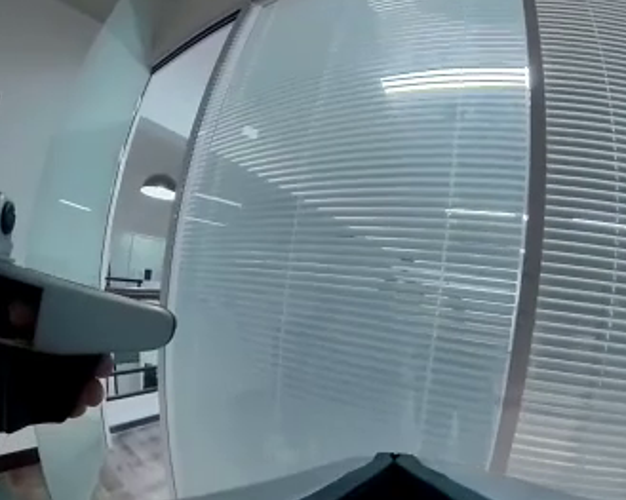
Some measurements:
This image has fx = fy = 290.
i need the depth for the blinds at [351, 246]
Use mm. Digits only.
648
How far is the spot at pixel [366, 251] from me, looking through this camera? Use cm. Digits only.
62
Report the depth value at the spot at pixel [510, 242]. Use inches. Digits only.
18
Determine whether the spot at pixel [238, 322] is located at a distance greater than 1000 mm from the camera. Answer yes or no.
no
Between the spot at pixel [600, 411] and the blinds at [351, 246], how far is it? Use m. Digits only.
0.62
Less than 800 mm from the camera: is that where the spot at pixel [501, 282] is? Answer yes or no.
yes
